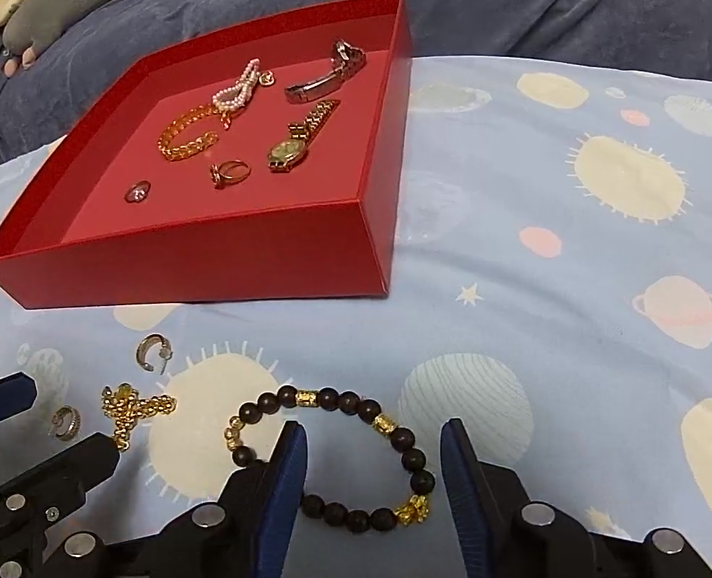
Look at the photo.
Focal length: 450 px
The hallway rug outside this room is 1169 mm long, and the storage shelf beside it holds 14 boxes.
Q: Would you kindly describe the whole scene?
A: Several pieces of jewelry, including watches, a ring and bracelets, lie in an open red box on a light blue patterned fabric. More jewelry rests on the fabric in front of the box, including a dark beaded bracelet with gold accents and a pair of hoop earrings. Dark gripper parts reach in from the bottom of the view.
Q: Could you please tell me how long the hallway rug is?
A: 1169 mm
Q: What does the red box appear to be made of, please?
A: Cardboard or stiff paperboard
Q: Depth to the spot located at x=659, y=278, please. I need it in mm.
A: 155 mm, roughly.
Q: Farther one, the point at x=115, y=387 or the point at x=252, y=150?
A: The point at x=252, y=150 is the farther one.
Q: I need to know if the point at x=527, y=193 is closer than 100 mm to the camera.
A: No
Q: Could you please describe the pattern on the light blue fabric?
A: It is printed with space-themed shapes such as suns, planets and stars.
